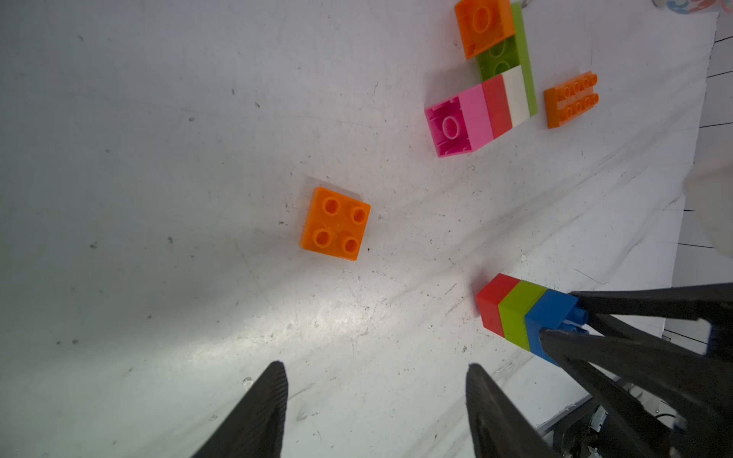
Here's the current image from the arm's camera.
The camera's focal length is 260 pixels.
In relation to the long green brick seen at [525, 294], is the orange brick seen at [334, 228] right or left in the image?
Left

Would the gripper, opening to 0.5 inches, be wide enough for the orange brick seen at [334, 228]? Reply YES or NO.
NO

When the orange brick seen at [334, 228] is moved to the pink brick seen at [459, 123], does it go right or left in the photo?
Right

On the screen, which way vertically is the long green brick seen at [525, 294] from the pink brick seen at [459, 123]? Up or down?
Down

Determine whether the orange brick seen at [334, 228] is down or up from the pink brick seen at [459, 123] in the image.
Down

